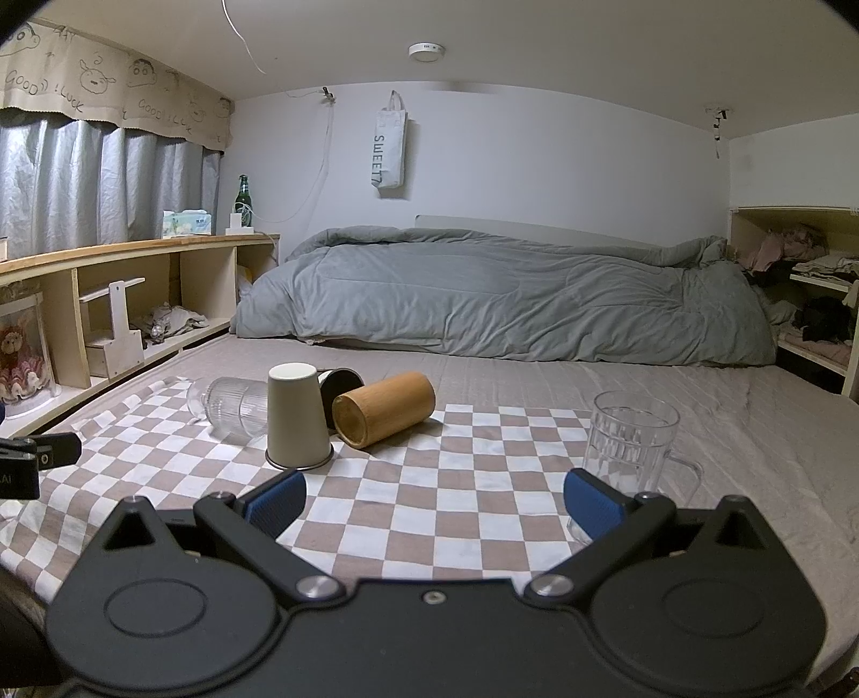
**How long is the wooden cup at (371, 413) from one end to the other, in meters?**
Approx. 0.132 meters

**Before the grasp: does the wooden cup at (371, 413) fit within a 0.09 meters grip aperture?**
Yep

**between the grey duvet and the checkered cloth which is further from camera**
The grey duvet

